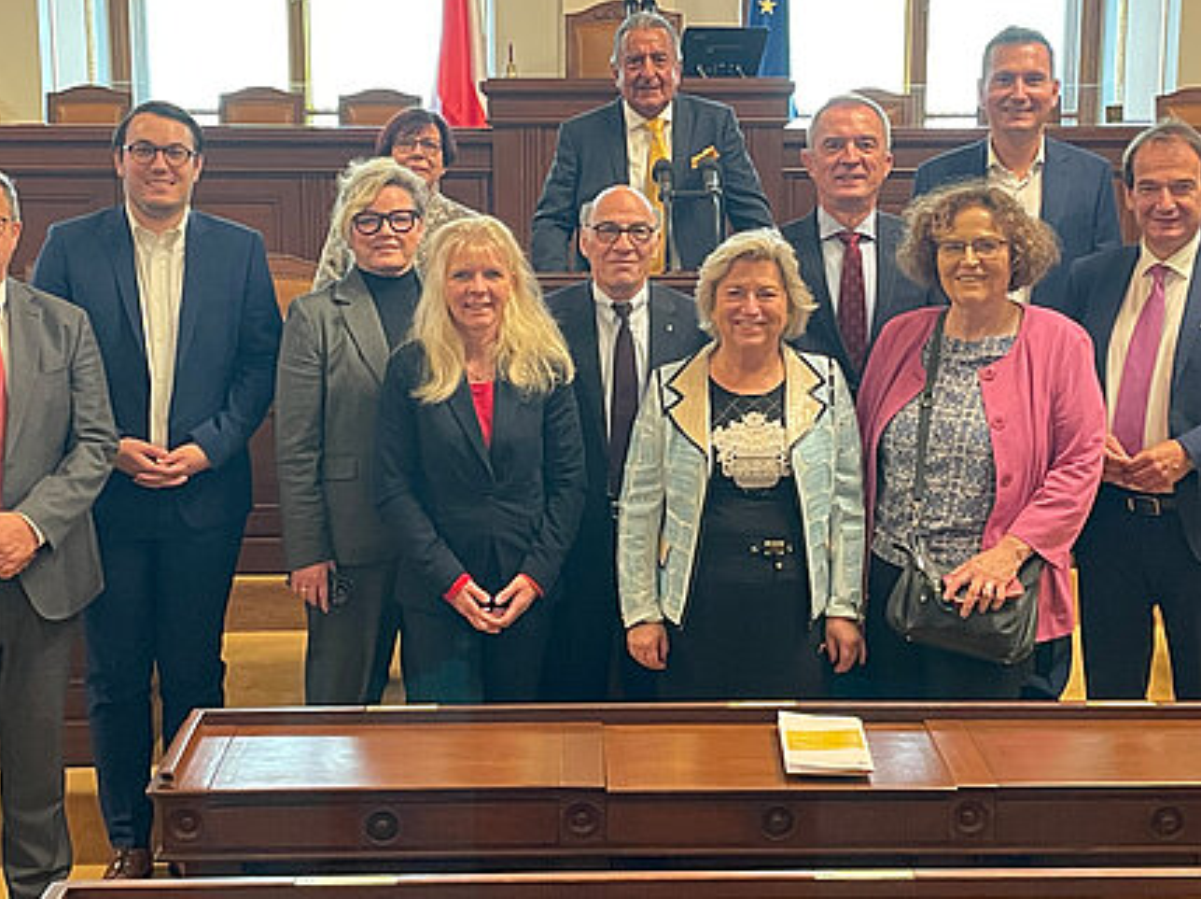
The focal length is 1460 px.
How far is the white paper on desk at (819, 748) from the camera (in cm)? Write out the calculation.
Opposite edges: (779, 745), (870, 747)
Actual span ≈ 13.6 cm
Span in pixels = √((870 - 779)² + (747 - 745)²) = 91 px
Distance from the camera = focal length · actual span / span in pixels = 1460 · 13.6 / 91 = 218.2 cm
